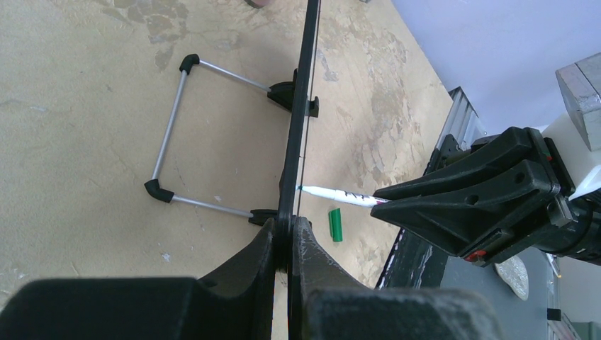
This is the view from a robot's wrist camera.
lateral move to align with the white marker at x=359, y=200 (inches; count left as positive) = -2
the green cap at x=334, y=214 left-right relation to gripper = right
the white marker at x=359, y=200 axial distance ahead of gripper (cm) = 8
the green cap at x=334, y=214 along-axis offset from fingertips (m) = 0.14
